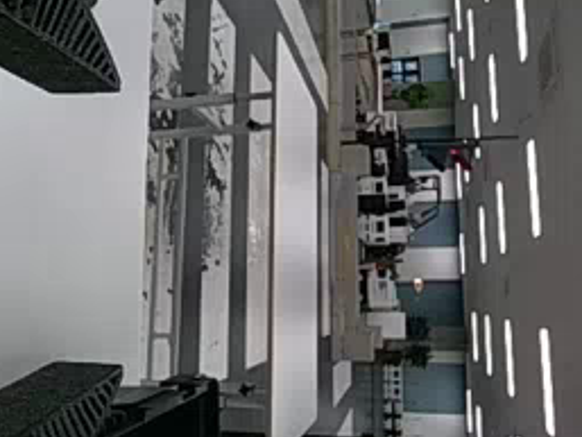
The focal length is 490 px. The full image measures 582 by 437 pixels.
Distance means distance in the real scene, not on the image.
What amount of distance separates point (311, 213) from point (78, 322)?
50.90 inches

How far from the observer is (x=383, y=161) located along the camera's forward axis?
9093mm

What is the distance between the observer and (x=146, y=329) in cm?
205.6

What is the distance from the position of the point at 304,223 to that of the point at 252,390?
613 millimetres

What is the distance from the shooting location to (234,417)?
291.7 centimetres

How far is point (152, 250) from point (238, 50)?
1724 mm

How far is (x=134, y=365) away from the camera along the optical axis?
2.061 ft

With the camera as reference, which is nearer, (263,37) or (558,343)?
(263,37)

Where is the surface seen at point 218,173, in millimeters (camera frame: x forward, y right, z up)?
(2891, -422, 264)

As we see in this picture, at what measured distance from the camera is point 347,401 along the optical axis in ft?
25.172

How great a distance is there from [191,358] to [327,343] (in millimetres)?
3943

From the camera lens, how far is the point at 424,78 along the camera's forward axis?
10016 mm

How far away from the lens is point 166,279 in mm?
2244

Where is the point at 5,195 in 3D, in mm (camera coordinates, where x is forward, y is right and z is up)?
(442, -255, 20)

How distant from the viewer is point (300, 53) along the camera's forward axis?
5110mm

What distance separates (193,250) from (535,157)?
202.97 inches

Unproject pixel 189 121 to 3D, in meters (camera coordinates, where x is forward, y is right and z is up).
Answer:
(2.544, -0.522, 0.500)

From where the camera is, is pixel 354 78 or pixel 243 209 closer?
pixel 243 209

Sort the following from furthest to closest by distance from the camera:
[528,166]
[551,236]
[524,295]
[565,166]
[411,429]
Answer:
1. [411,429]
2. [524,295]
3. [528,166]
4. [551,236]
5. [565,166]

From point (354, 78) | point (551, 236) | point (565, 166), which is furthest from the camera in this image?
point (354, 78)

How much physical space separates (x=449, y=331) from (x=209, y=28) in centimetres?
924.3

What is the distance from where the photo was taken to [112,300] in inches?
23.20

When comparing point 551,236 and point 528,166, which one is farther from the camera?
point 528,166
